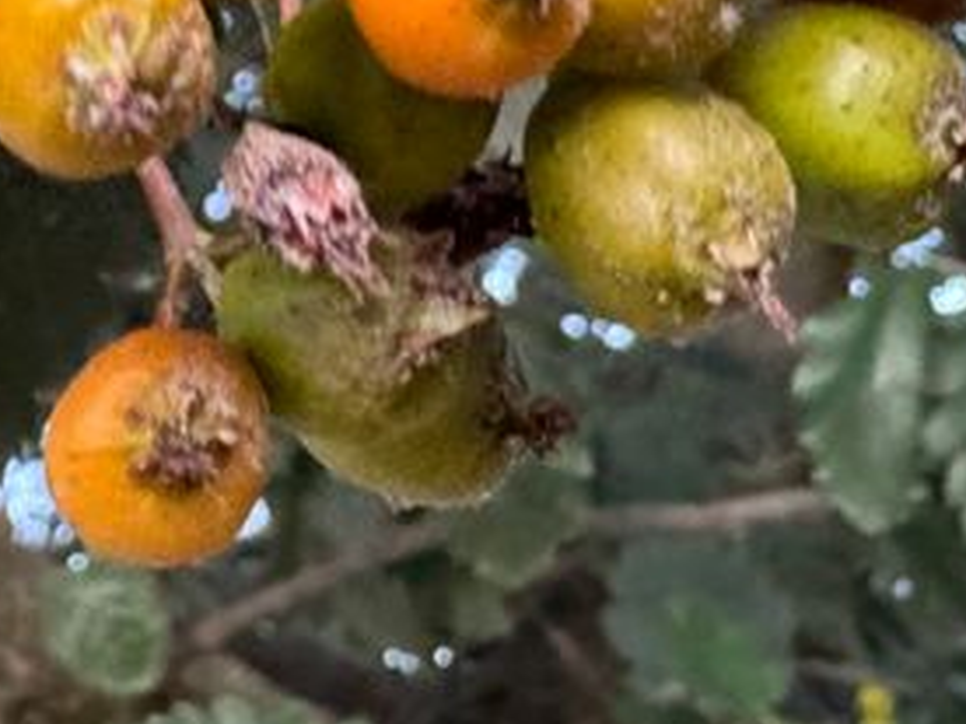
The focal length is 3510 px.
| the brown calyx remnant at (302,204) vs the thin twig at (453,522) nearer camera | The brown calyx remnant |
